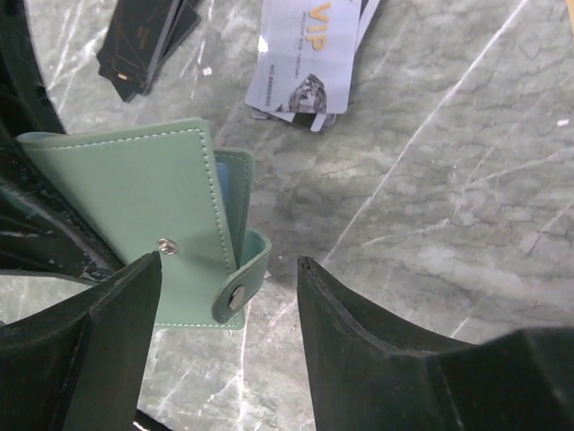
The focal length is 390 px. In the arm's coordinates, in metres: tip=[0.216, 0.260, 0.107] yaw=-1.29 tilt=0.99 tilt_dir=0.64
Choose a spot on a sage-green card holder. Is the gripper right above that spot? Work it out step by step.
Sage-green card holder: at (133, 175)
Where the gripper would land: (238, 260)
Error right in the picture ≈ -0.024 m
Error up in the picture ≈ 0.032 m
Picture right, in the arm's axes = (cos(yaw), sin(yaw)) = (cos(-1.29), sin(-1.29)) = (0.277, -0.961)
Picture up, in the arm's axes = (-sin(yaw), cos(yaw)) = (0.961, 0.277)
Move = error right · picture right + error up · picture up = -0.024 · (0.277, -0.961) + 0.032 · (0.961, 0.277) = (0.024, 0.032) m
Goal = tip + move = (0.216, 0.260) + (0.024, 0.032) = (0.240, 0.292) m
Distance to move = √(0.024² + 0.032²) = 0.040 m
Lined up (within 0.02 m)? 0.040 ≥ 0.02, so no
